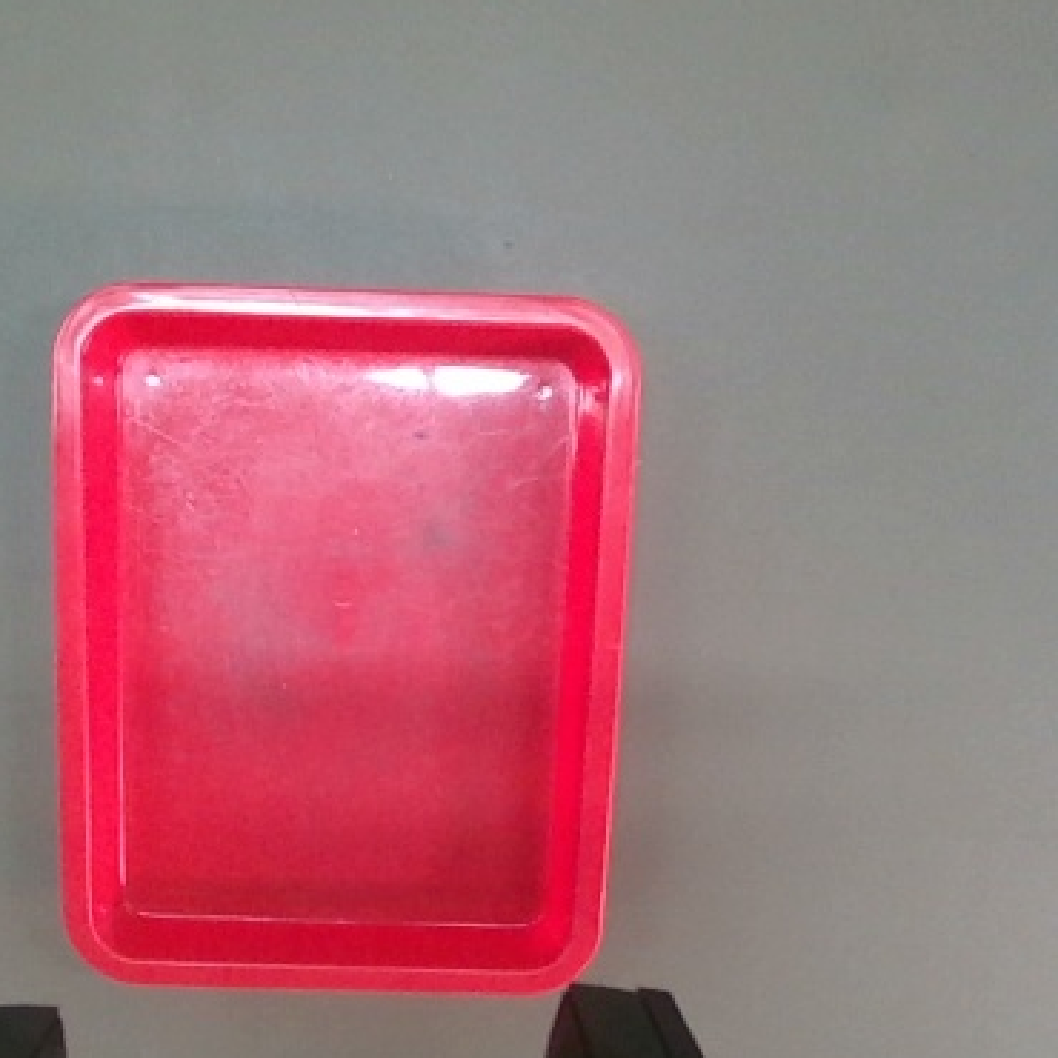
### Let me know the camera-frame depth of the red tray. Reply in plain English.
The red tray sits 53.6 cm from the camera.

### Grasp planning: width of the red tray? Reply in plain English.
The width of the red tray is 26.1 cm.

